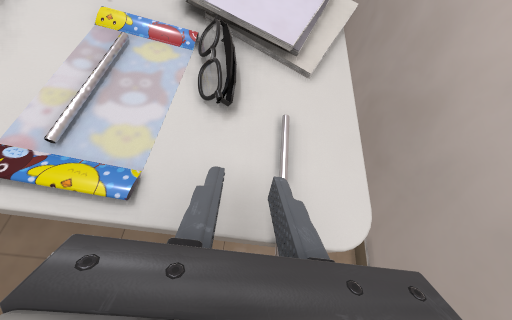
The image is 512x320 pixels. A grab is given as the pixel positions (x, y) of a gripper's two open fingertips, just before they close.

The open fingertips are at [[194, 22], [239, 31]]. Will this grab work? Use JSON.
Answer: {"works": false, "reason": "slips"}

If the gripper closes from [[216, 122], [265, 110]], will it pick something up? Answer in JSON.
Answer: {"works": false, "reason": "misses"}

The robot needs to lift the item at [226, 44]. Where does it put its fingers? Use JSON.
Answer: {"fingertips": [[192, 63], [243, 67]]}

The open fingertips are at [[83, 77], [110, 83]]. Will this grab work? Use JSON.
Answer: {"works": true}

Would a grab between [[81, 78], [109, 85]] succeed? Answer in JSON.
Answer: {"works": true}

